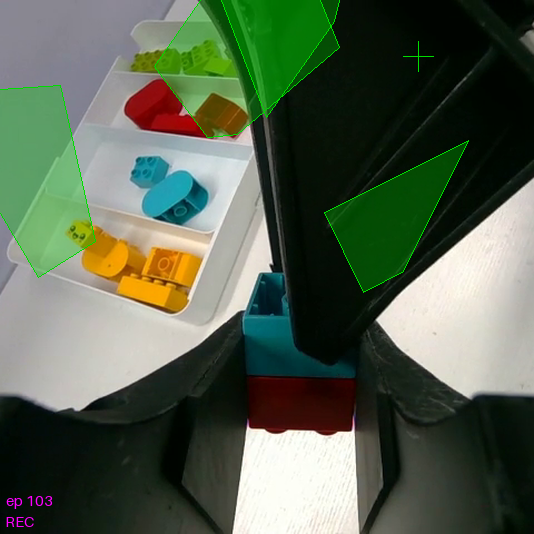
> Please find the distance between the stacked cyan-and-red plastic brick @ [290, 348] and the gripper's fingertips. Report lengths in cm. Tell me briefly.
Roughly 3.2 cm.
